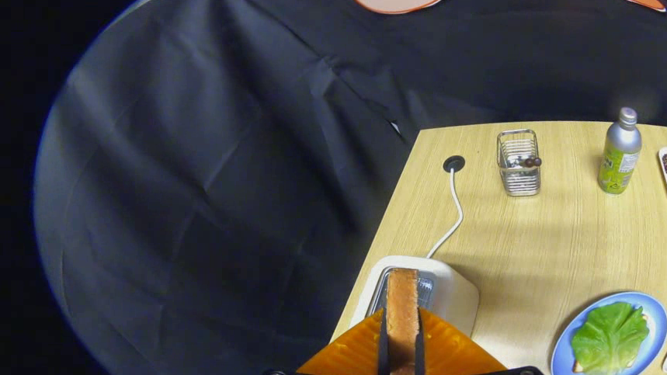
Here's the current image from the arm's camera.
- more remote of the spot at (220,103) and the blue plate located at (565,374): The spot at (220,103)
